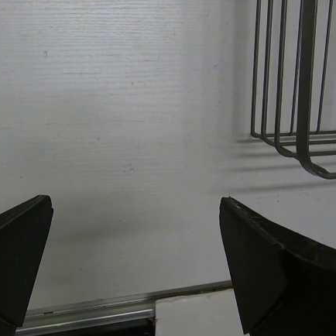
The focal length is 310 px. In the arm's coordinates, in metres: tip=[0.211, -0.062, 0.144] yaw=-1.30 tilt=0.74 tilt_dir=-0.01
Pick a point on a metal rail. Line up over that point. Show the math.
Metal rail: at (88, 310)
Where the gripper would land: (103, 163)
Error right in the image: about -0.018 m
Error up in the image: about -0.153 m
Image right, in the arm's axes = (cos(yaw), sin(yaw)) = (cos(-1.30), sin(-1.30)) = (0.267, -0.964)
Image up, in the arm's axes = (-sin(yaw), cos(yaw)) = (0.964, 0.267)
Move = error right * image right + error up * image up = -0.018 * (0.267, -0.964) + (-0.153) * (0.964, 0.267) = (-0.152, -0.023) m
Goal = tip + move = (0.211, -0.062) + (-0.152, -0.023) = (0.059, -0.085) m
Length of the move = sqrt((-0.152)^2 + (-0.023)^2) = 0.154 m
Lined up already (within 0.02 m)? 0.154 >= 0.02, so no
